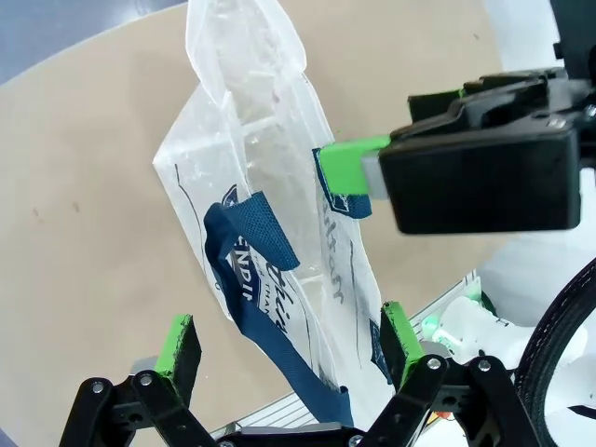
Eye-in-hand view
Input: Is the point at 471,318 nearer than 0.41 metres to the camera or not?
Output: No.
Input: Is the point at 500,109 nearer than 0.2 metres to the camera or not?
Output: Yes.
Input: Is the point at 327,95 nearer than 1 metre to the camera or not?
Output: Yes.
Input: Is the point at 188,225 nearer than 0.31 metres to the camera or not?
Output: No.
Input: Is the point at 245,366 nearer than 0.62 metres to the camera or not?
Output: Yes.
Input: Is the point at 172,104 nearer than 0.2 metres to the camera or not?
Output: No.
